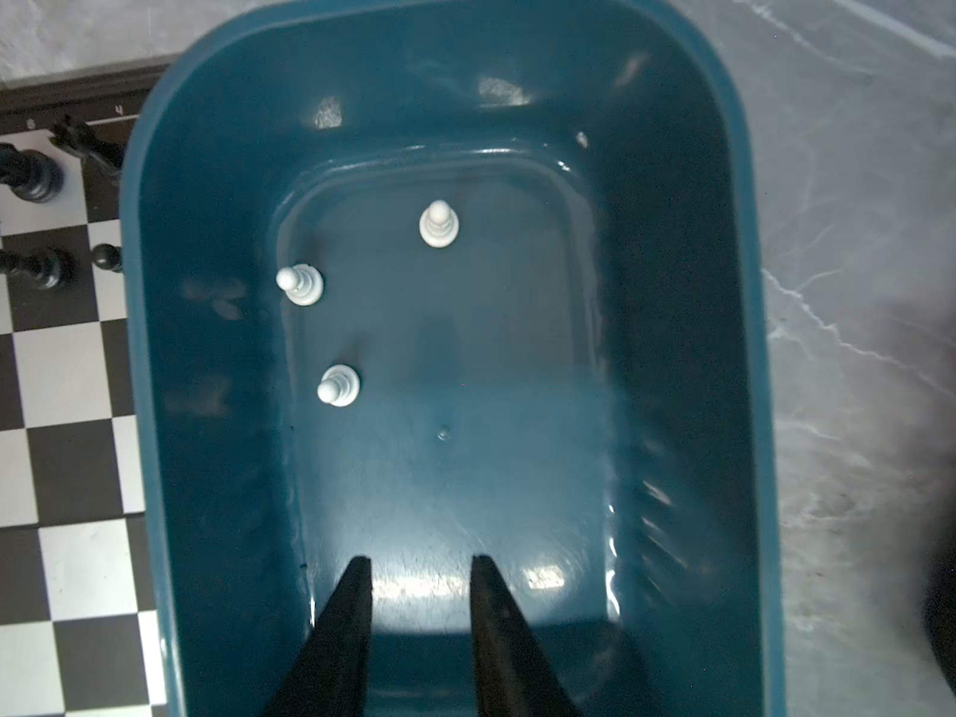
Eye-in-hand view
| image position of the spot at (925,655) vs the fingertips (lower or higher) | lower |
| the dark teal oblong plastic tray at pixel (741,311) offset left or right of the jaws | right: 0.083 meters |
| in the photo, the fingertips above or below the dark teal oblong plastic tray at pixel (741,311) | below |
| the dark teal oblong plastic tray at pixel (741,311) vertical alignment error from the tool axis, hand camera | up: 0.049 meters |
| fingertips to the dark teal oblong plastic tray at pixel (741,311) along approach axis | 0.033 meters |
